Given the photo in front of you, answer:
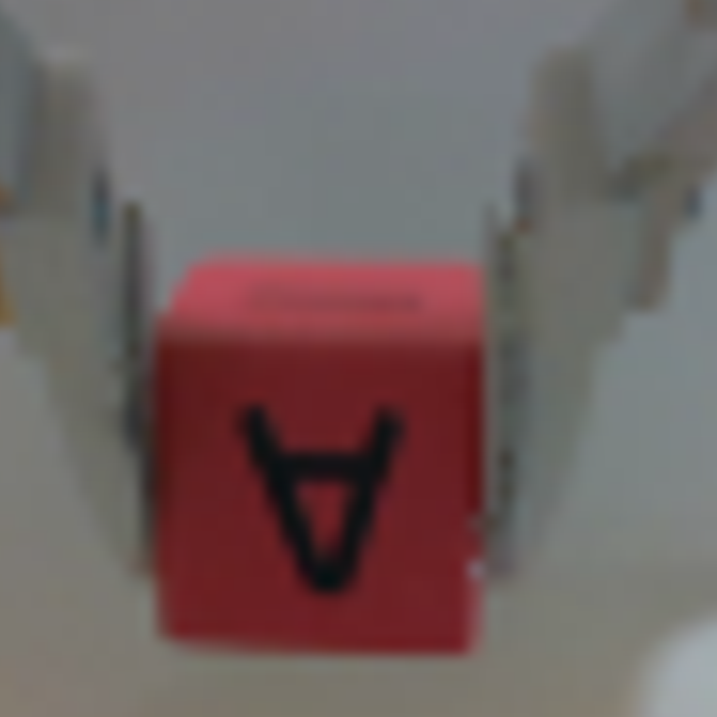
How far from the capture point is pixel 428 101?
0.348m

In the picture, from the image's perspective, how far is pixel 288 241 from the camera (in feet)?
1.184

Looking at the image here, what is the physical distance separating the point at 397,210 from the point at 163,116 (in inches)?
2.13

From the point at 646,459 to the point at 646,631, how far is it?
0.178 ft

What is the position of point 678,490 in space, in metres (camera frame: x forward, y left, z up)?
(0.396, -0.078, -0.032)

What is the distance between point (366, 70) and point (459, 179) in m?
0.032

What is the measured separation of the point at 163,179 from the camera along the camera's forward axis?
1.157 feet

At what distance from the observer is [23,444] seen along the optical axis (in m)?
0.370

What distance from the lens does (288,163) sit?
1.159ft

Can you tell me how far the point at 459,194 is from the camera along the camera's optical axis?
14.16 inches

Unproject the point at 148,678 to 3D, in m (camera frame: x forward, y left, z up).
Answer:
(0.407, 0.053, -0.080)

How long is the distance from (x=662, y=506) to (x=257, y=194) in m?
0.127

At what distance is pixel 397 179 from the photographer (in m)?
0.357

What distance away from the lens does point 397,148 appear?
1.158ft

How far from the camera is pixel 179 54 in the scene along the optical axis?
0.339 metres

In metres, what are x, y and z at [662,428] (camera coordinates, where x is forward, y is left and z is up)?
(0.386, -0.072, -0.017)
